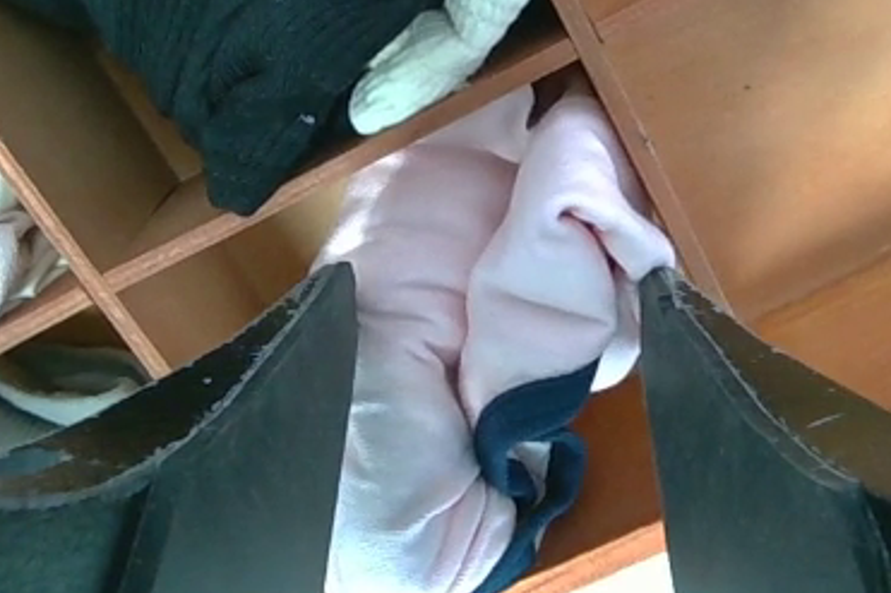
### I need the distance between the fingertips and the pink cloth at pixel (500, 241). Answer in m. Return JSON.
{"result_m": 0.008}

